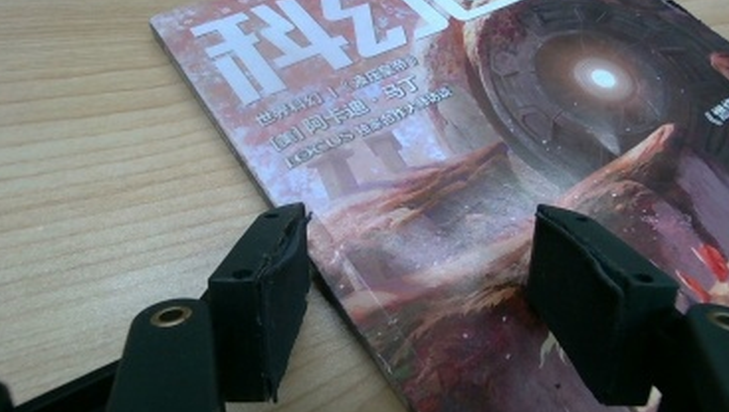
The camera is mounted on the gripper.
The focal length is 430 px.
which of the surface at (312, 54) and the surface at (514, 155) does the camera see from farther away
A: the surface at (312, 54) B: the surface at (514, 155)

A

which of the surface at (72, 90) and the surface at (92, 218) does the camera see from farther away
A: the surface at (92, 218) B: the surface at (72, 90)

B

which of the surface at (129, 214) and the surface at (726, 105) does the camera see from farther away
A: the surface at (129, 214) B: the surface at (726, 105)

B

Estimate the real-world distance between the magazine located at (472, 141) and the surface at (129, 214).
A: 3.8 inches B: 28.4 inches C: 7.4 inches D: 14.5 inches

A

